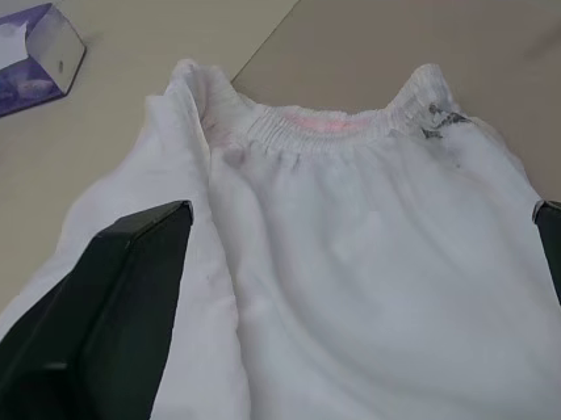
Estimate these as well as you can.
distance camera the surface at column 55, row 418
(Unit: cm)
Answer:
6.4
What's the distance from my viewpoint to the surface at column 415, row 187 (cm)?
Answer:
26.7
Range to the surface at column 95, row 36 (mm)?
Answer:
574
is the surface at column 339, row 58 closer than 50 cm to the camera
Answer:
yes
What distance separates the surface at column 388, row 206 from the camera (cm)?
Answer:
26.5
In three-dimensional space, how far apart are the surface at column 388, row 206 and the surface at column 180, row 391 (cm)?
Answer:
13.3
